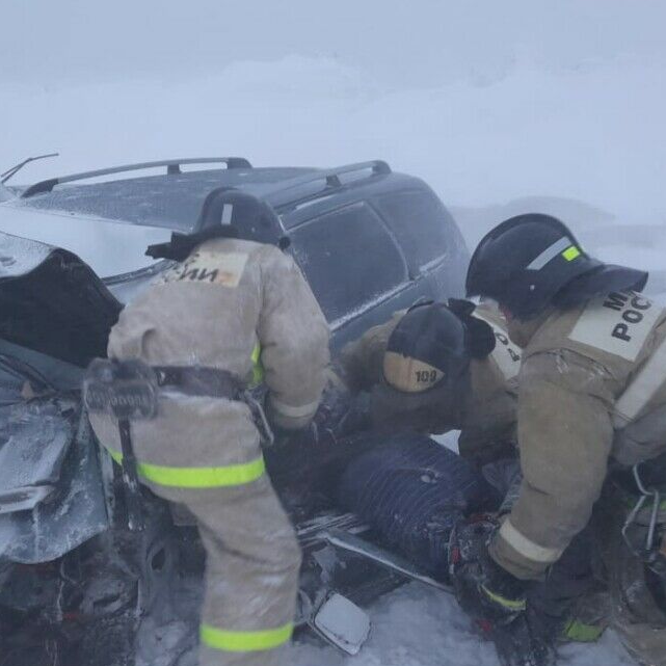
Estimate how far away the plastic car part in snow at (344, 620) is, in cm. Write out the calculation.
Opposite edges: (318, 606), (366, 641)
Real size ≈ 19.9 cm
Size in the image = √((366 − 318)² + (641 − 606)²) = 59 px
Focal length ≈ 800 px
Depth = focal length × real size ÷ size in the image = 800 × 19.9 ÷ 59 = 269.8 cm
